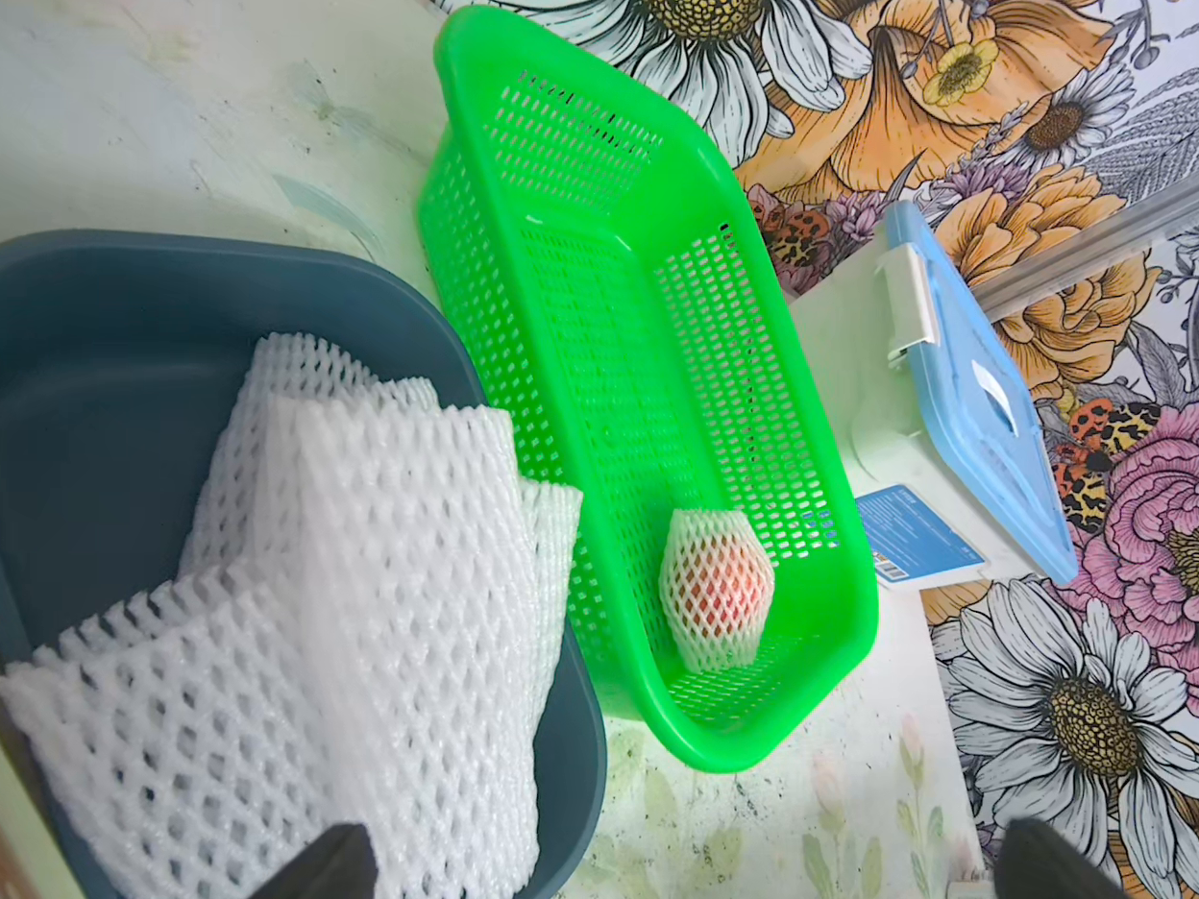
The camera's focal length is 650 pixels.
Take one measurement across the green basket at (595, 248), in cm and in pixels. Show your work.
Physical size ≈ 37.6 cm
Edges: (497, 10), (786, 734)
Size in pixels = √((786 − 497)² + (734 − 10)²) = 780 px
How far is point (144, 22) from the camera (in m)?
0.290
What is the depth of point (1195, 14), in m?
0.555
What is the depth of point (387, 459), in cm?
17.1
